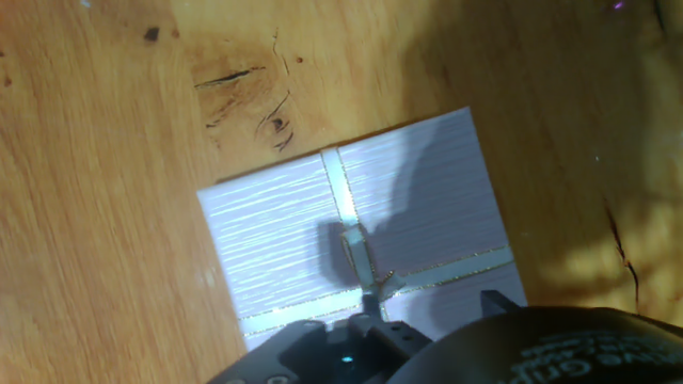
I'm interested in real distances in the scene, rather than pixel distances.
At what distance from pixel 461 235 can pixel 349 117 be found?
0.095 metres

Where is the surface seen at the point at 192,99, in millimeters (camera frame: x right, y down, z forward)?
(-93, -56, 288)

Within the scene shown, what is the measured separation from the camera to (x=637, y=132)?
0.284 metres

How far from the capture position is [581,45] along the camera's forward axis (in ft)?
0.928

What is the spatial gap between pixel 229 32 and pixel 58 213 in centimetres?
15.0

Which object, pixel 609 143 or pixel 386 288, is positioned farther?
pixel 609 143

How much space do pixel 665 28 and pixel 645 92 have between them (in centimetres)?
3.9

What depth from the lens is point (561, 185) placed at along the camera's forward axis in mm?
285

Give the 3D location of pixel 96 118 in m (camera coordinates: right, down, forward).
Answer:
(-0.150, -0.045, 0.289)

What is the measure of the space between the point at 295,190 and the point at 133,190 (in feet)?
0.349

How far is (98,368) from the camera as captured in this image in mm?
293

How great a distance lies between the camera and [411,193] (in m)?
0.254

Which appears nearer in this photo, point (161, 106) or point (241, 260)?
point (241, 260)

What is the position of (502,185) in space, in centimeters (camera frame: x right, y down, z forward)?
(9.1, -0.5, 28.6)

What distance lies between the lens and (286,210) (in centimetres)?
25.5

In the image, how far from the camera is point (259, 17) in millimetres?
286

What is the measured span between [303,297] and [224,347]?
73mm

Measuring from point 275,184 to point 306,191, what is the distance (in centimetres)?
1.7

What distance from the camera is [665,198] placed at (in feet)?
0.933

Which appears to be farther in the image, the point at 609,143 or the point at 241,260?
the point at 609,143

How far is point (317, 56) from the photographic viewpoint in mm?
286
